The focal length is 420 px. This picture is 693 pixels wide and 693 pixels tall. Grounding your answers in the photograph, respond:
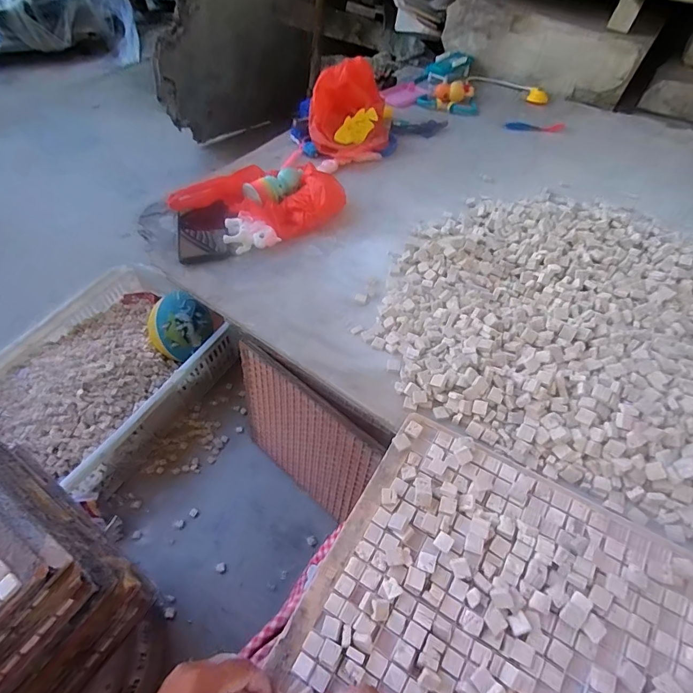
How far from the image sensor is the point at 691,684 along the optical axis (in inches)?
12.75

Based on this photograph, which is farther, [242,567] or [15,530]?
[242,567]

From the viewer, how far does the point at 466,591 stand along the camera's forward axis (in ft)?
1.207

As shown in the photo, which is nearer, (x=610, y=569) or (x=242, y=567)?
(x=610, y=569)

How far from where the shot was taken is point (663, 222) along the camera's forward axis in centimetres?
70.8

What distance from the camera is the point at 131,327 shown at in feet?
3.808

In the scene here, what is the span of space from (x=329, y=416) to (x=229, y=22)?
49.81 inches

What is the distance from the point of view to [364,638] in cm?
34.8

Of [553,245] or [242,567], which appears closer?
[553,245]

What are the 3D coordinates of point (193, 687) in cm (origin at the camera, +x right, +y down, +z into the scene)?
(-11.0, 24.4, 28.8)

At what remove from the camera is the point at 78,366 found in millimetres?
961

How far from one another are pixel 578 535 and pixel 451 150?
0.754m

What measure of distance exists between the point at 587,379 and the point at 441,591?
0.273 meters

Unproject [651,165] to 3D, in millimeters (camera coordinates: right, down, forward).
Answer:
(577, -342, 825)

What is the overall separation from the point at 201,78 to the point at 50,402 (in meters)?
1.191

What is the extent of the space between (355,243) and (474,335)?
0.268 metres

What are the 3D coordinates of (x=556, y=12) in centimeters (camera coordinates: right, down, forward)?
(47.7, -76.1, 99.4)

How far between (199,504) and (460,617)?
0.718m

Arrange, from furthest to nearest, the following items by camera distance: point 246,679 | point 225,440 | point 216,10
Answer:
1. point 216,10
2. point 225,440
3. point 246,679

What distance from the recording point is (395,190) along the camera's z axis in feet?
2.619

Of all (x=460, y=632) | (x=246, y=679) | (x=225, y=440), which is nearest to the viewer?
(x=246, y=679)

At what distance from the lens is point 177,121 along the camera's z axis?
5.209 ft

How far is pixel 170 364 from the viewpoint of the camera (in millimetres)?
1058
